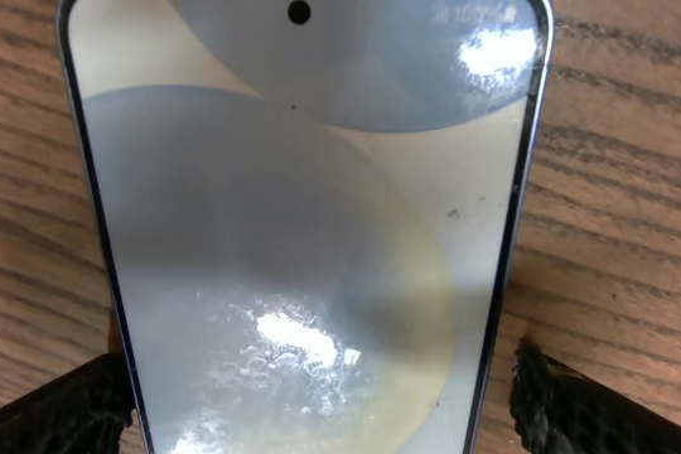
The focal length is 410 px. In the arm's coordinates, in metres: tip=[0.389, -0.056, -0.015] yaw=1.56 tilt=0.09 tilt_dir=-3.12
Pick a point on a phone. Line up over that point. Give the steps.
Phone: at (305, 128)
Spot straight below the gripper: (321, 372)
Offset right in the picture ≈ -0.004 m
Offset up in the picture ≈ 0.056 m
Picture right, in the arm's axes = (cos(yaw), sin(yaw)) = (cos(1.56), sin(1.56)) = (0.011, 1.000)
Picture up, in the arm's axes = (-sin(yaw), cos(yaw)) = (-1.000, 0.011)
Move = offset right × picture right + offset up × picture up = -0.004 × (0.011, 1.000) + 0.056 × (-1.000, 0.011) = (-0.056, -0.003) m
New position = tip + move = (0.389, -0.056) + (-0.056, -0.003) = (0.333, -0.059) m
Length of the move = √((-0.056)² + (-0.003)²) = 0.056 m
Lined up before the move (within 0.02 m)? 0.056 ≥ 0.02, so no
